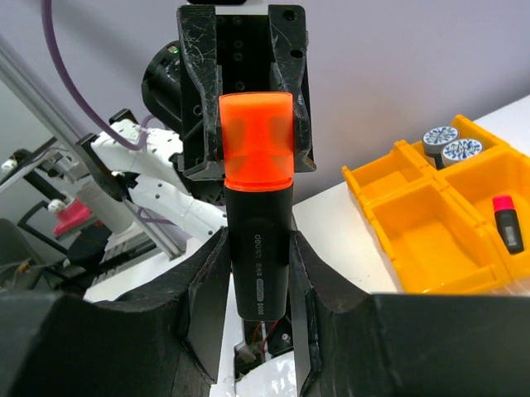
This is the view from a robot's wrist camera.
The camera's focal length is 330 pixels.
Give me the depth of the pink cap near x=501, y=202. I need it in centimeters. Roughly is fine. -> 49cm.
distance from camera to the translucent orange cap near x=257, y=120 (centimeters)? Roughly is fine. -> 11cm.
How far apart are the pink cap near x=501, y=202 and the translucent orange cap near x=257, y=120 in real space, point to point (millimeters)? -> 523mm.
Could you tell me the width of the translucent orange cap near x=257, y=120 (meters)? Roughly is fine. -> 0.03m.
